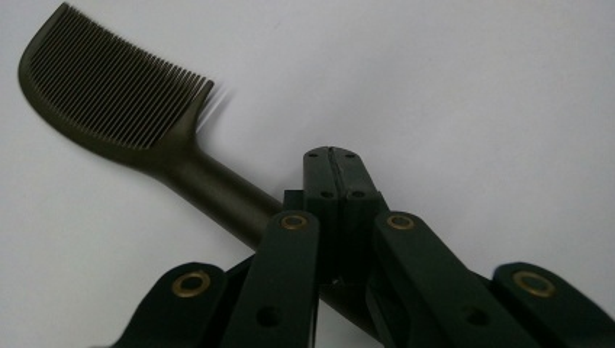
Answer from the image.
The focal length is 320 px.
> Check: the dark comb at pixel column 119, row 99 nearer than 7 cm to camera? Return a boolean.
false
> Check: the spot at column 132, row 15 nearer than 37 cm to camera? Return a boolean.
true
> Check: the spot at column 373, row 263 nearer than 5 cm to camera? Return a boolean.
false
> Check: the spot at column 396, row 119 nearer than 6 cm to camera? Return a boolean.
false
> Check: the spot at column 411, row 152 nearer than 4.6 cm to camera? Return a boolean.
false
